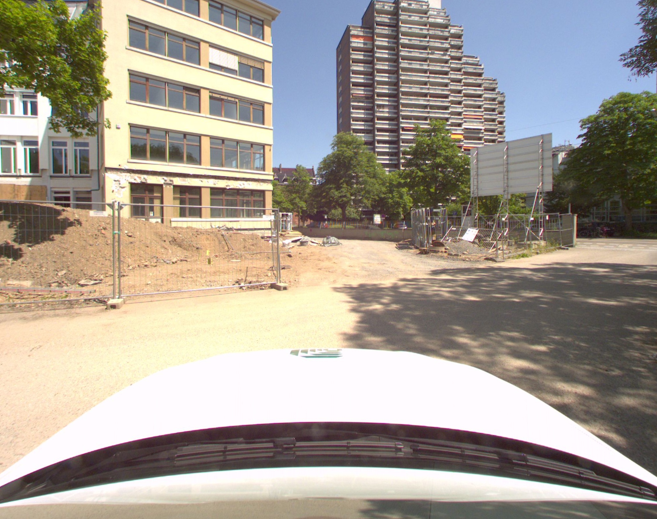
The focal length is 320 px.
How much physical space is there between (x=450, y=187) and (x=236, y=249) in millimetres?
20826

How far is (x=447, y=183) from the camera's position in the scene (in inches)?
1219

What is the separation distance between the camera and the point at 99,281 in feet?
29.4

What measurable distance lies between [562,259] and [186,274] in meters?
14.9

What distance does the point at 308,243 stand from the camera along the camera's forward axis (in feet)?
84.4

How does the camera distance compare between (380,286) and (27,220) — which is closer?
(380,286)

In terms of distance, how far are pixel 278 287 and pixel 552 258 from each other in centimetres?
1284

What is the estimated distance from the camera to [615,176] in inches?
1232

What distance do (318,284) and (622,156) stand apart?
36674 mm

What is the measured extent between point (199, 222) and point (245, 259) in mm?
13405

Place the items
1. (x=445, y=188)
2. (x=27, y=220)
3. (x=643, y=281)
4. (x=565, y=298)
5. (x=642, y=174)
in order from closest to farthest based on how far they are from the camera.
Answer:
(x=565, y=298), (x=643, y=281), (x=27, y=220), (x=445, y=188), (x=642, y=174)

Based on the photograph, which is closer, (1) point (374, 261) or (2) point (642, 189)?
(1) point (374, 261)

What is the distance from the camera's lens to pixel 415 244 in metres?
21.4

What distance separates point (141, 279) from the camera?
29.0 feet

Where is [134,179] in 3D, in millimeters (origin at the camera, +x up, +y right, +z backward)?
(5690, -14112, -22054)

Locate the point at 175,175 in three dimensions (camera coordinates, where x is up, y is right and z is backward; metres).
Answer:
(6.43, -12.02, -23.81)

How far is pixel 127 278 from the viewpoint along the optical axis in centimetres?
914

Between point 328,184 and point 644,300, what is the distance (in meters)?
34.1

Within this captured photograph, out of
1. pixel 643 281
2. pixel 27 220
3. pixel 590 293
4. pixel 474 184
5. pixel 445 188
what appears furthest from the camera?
pixel 445 188

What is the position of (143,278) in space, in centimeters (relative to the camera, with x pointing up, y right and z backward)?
(-53, -540, -910)

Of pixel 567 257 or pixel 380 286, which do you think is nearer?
pixel 380 286

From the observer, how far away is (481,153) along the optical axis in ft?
74.6

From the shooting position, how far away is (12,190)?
24326 mm
